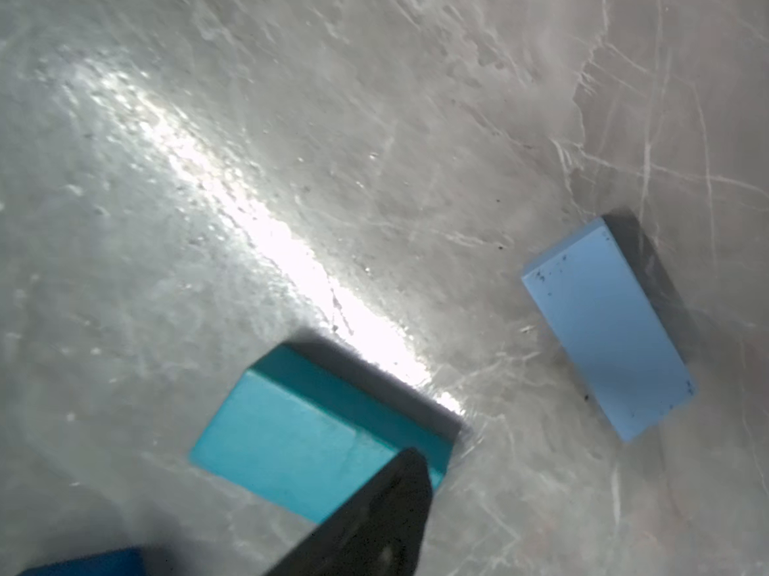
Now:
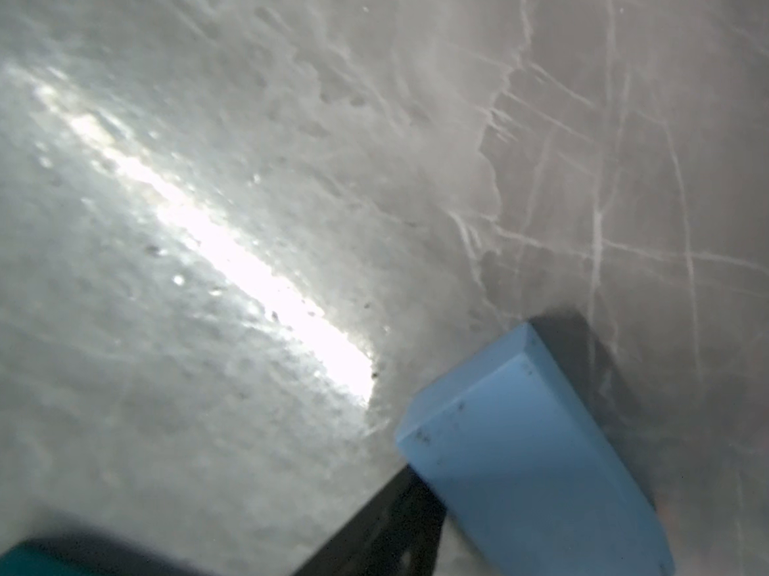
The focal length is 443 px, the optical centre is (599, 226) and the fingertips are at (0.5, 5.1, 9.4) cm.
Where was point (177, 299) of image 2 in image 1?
[384, 189]
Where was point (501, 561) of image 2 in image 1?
[584, 371]
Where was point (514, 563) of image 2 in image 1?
[592, 370]
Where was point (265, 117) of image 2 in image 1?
[444, 74]
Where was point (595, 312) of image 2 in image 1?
[644, 214]
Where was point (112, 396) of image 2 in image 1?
[342, 252]
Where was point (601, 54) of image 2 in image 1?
[652, 38]
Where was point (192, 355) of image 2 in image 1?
[390, 226]
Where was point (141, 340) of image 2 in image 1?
[362, 214]
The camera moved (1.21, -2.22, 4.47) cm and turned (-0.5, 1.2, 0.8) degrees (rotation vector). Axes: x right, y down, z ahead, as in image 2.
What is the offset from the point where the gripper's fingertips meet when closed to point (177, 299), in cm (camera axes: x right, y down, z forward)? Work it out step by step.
Same point in image 1: (384, 189)
Lens distortion: small
With the camera's turn undone = (384, 189) rotated by (0.5, -1.2, -0.8) degrees = (372, 188)
Shift in x = 372 - 177 = 195 px
Pixels from centre = 372 - 599 = -227 px
Depth = (focal length × move right - pixels from centre × move ahead) / shift = (443 × 1.21 - (-227) × 4.47) / 195 = (536.03 - (-1014.69)) / 195 = 1550.72 / 195 = 8.0 cm
Right of the camera = (x - centre x) × depth / focal length = (177 - 599) × 8.0 / 443 = -7.6 cm
Down from the camera = (y - centre y) × depth / focal length = (299 - 226) × 8.0 / 443 = 1.3 cm
Offset = (right, down, depth) - fingertips = (-7.6, 1.3, 8.0) - (0.5, 5.1, 9.4) = (-8.1, -3.8, -1.4) cm
Between the fingers? no
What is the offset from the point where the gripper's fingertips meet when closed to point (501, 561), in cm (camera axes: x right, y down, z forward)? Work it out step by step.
Same point in image 1: (584, 371)
Lens distortion: small
With the camera's turn undone = (584, 371) rotated by (0.5, -1.2, -0.8) degrees = (577, 367)
Shift in y = 367 - 561 = -194 px
Pixels from centre = 367 - 226 = 141 px
Depth = (focal length × move down - pixels from centre × move ahead) / shift = (443 × (-2.22) - 141 × 4.47) / (-194) = (-983.46 - 630.27) / (-194) = -1613.73 / (-194) = 8.3 cm
Right of the camera ≈ -1.8 cm
Down from the camera ≈ 5.9 cm
Offset = (right, down, depth) - fingertips = (-1.8, 5.9, 8.3) - (0.5, 5.1, 9.4) = (-2.3, 0.8, -1.1) cm
Between the fingers? maybe
